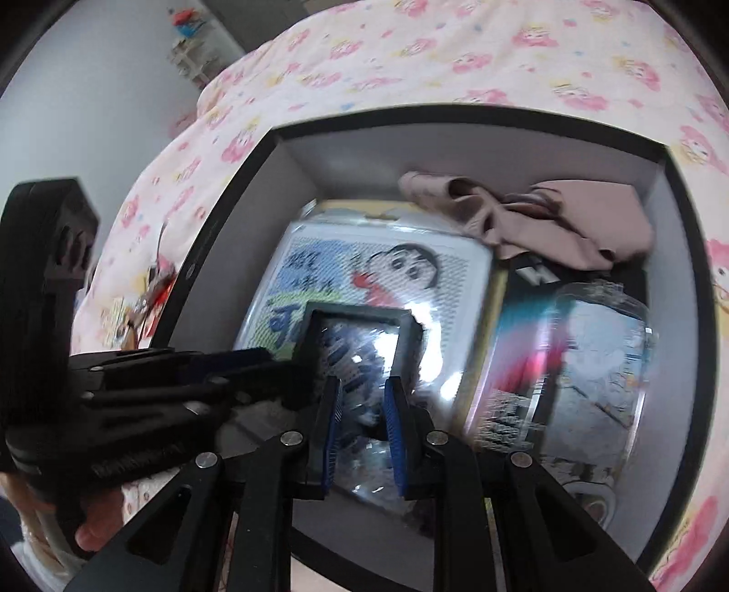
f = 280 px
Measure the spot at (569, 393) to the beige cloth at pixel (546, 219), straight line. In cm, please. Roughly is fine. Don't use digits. Ten centimetres.
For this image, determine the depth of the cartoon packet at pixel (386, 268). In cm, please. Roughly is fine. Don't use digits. Eighteen centimetres.
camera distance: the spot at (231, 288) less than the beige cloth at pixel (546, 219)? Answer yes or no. No.
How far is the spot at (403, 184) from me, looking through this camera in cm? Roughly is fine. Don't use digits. Nineteen centimetres.
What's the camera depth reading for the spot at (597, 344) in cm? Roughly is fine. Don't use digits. Ten centimetres.
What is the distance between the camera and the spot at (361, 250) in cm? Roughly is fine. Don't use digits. Nineteen centimetres.
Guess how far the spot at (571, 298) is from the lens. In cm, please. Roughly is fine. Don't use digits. Twelve centimetres.
